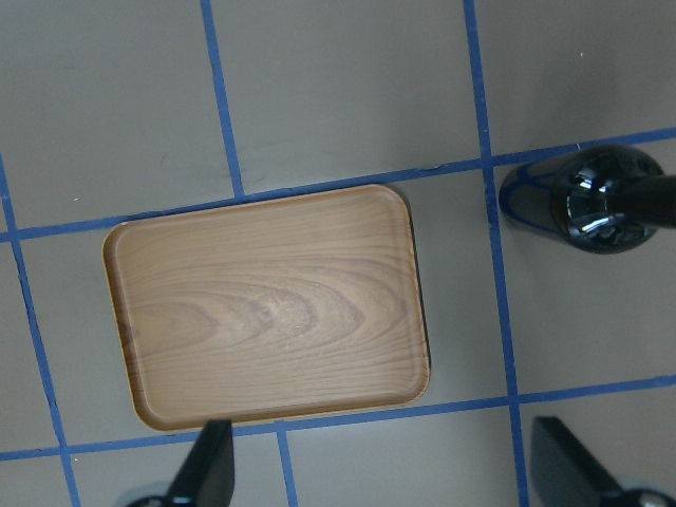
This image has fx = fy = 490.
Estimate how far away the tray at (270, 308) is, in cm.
50.8
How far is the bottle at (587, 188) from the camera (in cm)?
32.0
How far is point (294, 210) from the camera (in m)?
0.481
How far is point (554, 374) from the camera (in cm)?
49.0
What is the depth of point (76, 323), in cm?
51.4
